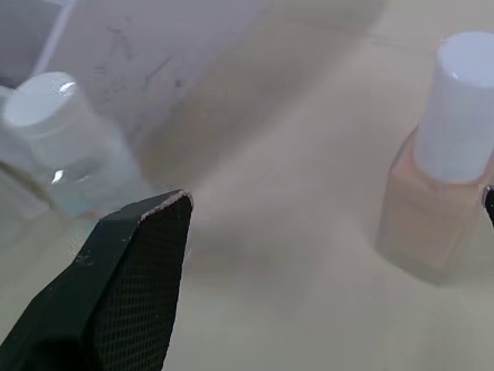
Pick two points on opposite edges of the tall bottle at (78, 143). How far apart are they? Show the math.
True span ≈ 2.5 cm
Endpoints: (41, 167), (112, 123)
Apparent span = √((112 - 41)² + (167 - 123)²) = 84 px
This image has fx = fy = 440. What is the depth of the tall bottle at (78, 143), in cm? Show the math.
Depth = focal length × true span / apparent span = 440 × 2.5 / 84 = 13.1 cm
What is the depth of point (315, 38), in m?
0.289
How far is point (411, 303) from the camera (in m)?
0.179
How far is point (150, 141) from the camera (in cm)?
24.6
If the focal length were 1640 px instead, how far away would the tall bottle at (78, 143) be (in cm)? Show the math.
Depth = focal length × true span / apparent span = 1640 × 2.5 / 84 = 48.8 cm
